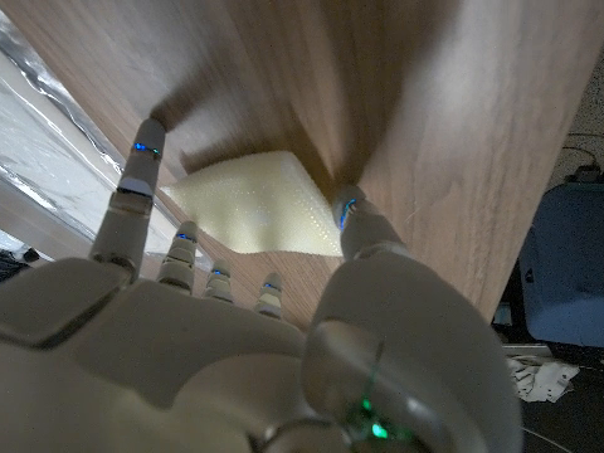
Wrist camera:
> Estimate the true distance between the spot at <252, 291> and the spot at <594, 18>.
A) 6.6 inches
B) 12.6 inches
B)
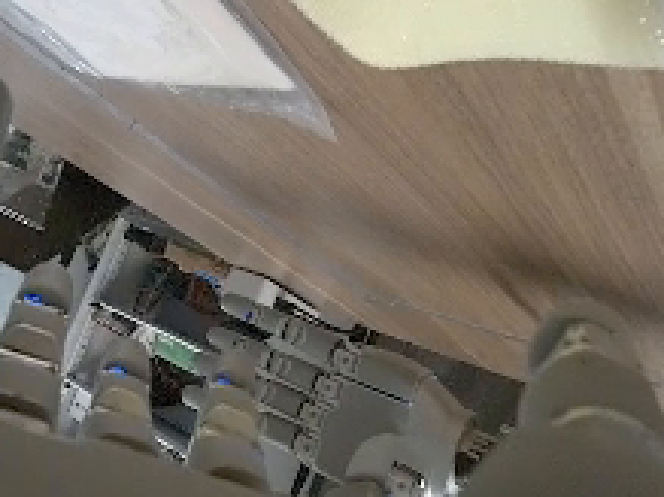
> Estimate the true distance between the spot at <313, 253> and the spot at <104, 137>.
A) 14.7 inches
B) 8.4 inches
B)
